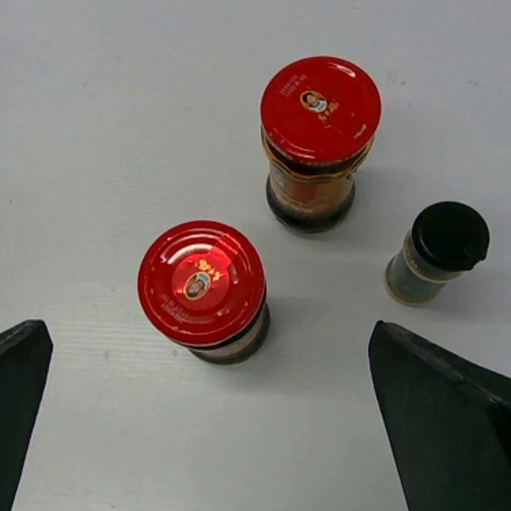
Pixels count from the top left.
breadth of the small black-capped jar seen at <447, 238>	3.7cm
real distance the red-lidded jar seen at <200, 273> to the small black-capped jar seen at <447, 238>	13.8cm
measured depth of the small black-capped jar seen at <447, 238>	29.2cm
